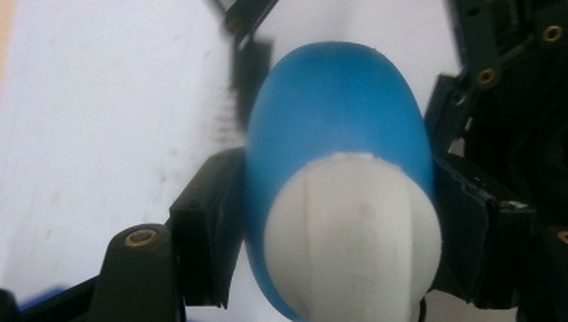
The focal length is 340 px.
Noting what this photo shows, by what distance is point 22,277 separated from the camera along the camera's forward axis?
398 millimetres

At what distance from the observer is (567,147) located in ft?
1.375

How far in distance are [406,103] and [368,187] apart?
39 millimetres

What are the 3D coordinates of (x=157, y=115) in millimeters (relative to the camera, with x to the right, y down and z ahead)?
(-138, -49, 378)

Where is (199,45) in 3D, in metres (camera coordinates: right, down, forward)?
(-0.091, -0.125, 0.372)

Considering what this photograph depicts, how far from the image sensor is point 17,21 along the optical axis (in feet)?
1.295

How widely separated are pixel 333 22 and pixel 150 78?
20.8 cm

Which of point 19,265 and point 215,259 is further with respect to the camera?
point 19,265

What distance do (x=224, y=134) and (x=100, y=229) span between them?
177mm

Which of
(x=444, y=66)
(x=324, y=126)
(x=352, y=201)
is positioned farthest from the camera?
(x=444, y=66)

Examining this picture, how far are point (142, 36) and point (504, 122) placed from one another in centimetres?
49.3

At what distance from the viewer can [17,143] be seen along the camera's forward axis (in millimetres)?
397

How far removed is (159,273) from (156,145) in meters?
0.339

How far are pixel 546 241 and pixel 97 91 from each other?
42.3 cm

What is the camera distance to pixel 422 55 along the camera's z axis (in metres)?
0.346

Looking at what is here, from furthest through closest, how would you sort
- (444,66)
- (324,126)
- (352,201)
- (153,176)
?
(153,176), (444,66), (324,126), (352,201)

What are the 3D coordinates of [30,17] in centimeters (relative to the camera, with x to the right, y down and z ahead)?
(-28.4, -16.1, 39.3)

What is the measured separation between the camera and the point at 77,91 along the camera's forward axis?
1.273 feet

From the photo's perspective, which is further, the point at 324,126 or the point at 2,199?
the point at 2,199

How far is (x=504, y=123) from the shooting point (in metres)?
0.475

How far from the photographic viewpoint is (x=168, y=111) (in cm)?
37.6

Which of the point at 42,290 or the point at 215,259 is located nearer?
the point at 215,259

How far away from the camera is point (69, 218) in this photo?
39.1cm
